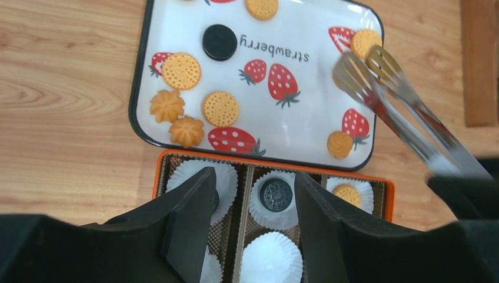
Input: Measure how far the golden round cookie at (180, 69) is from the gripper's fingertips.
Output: 9 inches
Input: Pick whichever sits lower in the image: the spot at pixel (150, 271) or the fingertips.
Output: the spot at pixel (150, 271)
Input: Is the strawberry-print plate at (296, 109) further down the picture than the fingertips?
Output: no
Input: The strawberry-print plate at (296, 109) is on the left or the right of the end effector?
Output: right
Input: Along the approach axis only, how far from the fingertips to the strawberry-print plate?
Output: 8 inches
